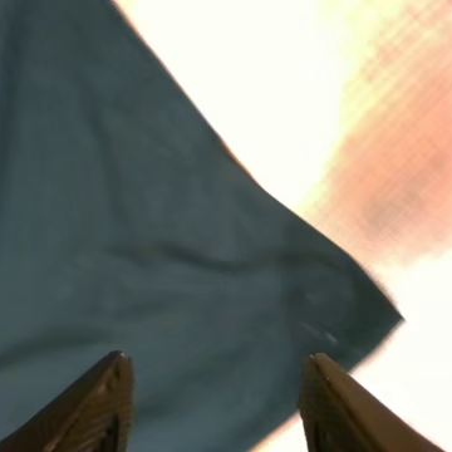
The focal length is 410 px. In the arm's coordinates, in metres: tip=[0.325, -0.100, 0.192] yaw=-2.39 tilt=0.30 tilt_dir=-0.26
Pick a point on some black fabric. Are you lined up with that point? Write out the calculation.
Black fabric: pixel (52, 231)
Going straight down, the gripper lands at: (262, 226)
Error right in the image: about -0.166 m
Error up in the image: about -0.011 m
Image right, in the arm's axes = (cos(yaw), sin(yaw)) = (cos(-2.39), sin(-2.39)) = (-0.731, -0.683)
Image up, in the arm's axes = (-sin(yaw), cos(yaw)) = (0.683, -0.731)
Move = error right * image right + error up * image up = -0.166 * (-0.731, -0.683) + (-0.011) * (0.683, -0.731) = (0.114, 0.121) m
Goal = tip + move = (0.325, -0.100) + (0.114, 0.121) = (0.439, 0.021) m
Length of the move = sqrt(0.114^2 + 0.121^2) = 0.166 m
Lined up (within 0.02 m)? 0.166 >= 0.02, so no
